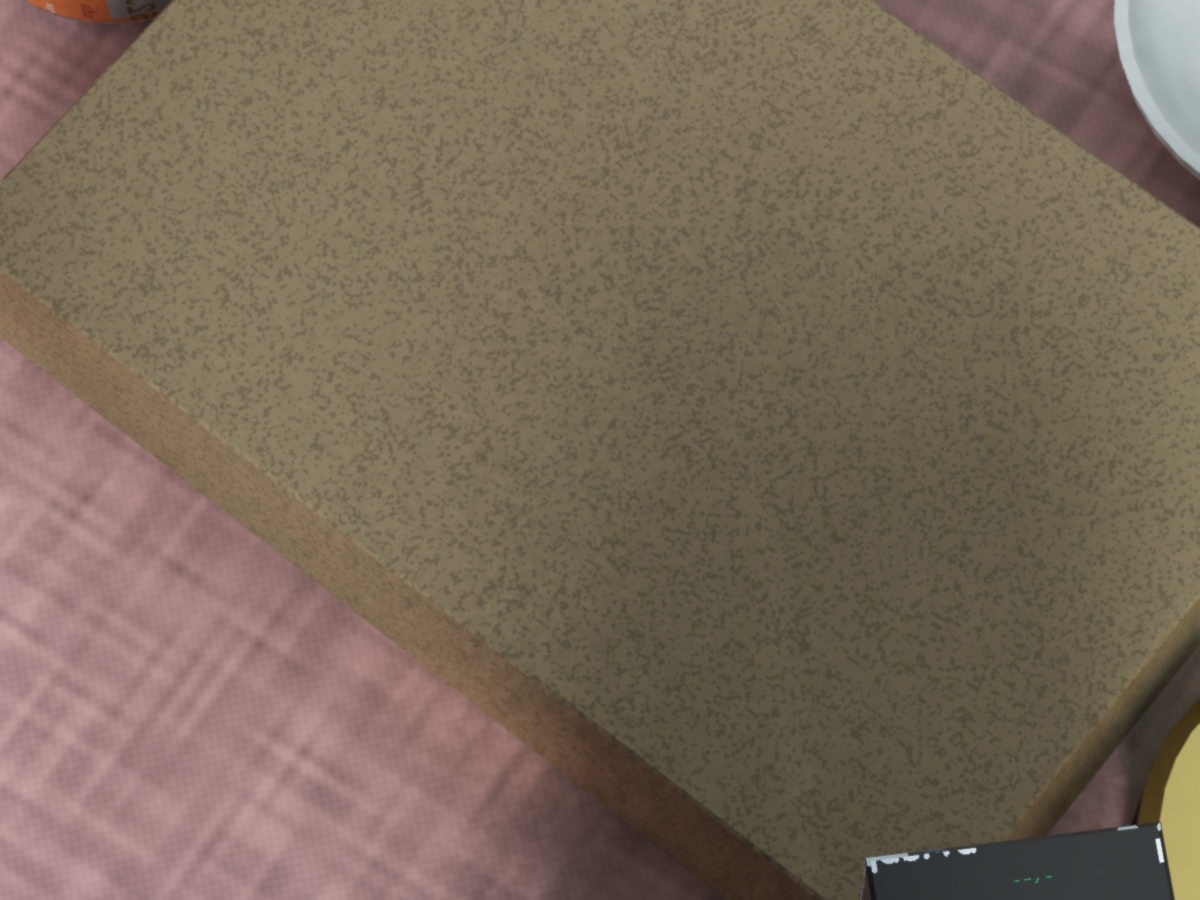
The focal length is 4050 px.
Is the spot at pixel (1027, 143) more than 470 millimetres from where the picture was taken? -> Yep
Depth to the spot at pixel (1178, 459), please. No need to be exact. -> 825 millimetres
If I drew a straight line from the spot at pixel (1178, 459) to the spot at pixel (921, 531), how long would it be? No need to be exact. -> 55 millimetres
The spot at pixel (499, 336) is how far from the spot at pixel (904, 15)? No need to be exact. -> 145 millimetres
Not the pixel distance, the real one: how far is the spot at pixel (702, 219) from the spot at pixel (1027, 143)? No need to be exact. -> 71 millimetres
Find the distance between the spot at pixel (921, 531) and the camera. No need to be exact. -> 820 millimetres
